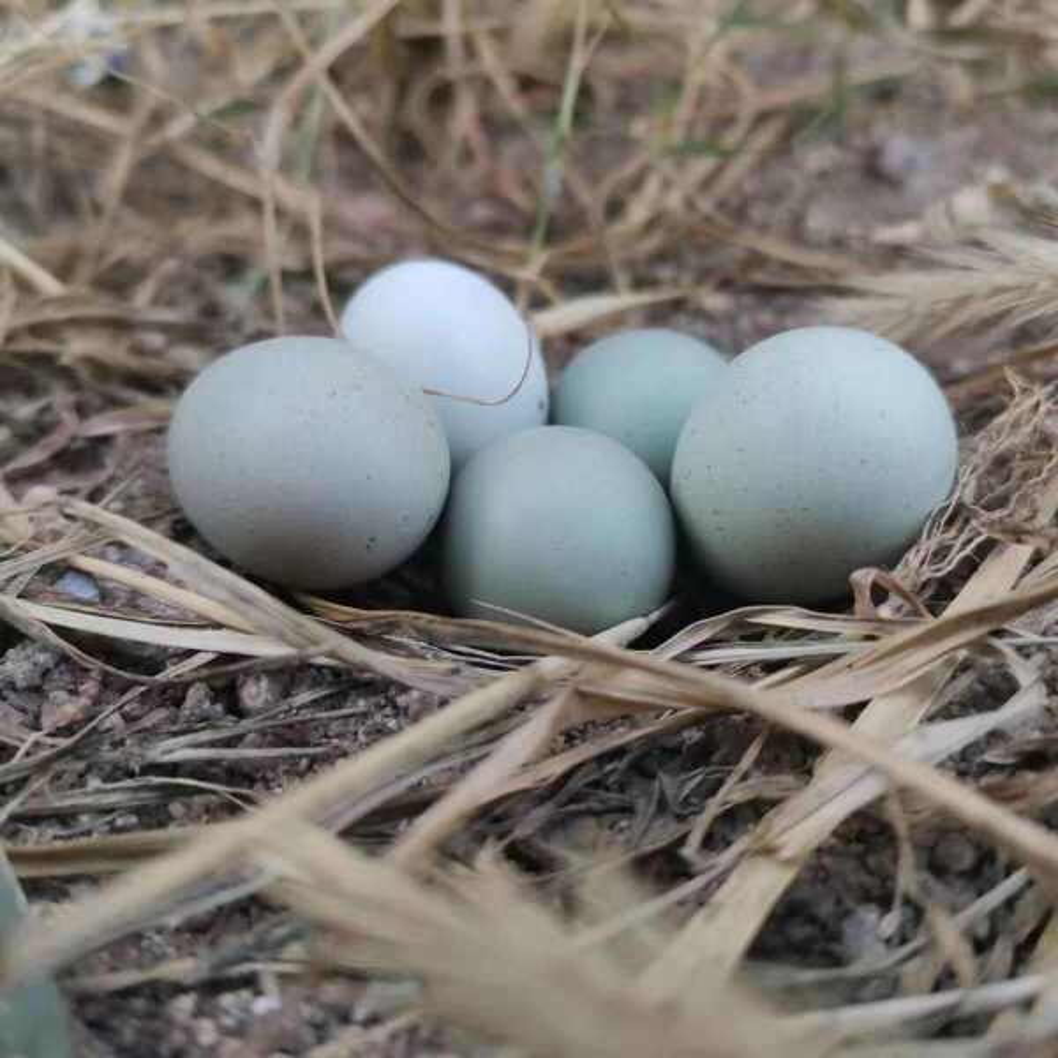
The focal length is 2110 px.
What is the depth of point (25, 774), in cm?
19.1
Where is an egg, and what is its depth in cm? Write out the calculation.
Location: (813, 464)
Edge pixels: (700, 559), (923, 369)
Size in the image = sqrt((923 - 700)^2 + (559 - 369)^2) = 293 px
Actual size ≈ 2.9 cm
Depth = focal length * actual size / size in the image = 2110 * 2.9 / 293 = 20.9 cm
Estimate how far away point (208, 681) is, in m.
0.201
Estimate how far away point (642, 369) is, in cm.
22.7
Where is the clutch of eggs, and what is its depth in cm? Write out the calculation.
Location: (566, 487)
Edge pixels: (170, 445), (953, 471)
Size in the image = sqrt((953 - 170)^2 + (471 - 445)^2) = 783 px
Actual size ≈ 7.7 cm
Depth = focal length * actual size / size in the image = 2110 * 7.7 / 783 = 20.7 cm
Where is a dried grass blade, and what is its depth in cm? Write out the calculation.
Location: (598, 309)
Edge pixels: (533, 325), (692, 291)
Size in the image = sqrt((692 - 533)^2 + (325 - 291)^2) = 163 px
Actual size ≈ 2.0 cm
Depth = focal length * actual size / size in the image = 2110 * 2.0 / 163 = 25.9 cm
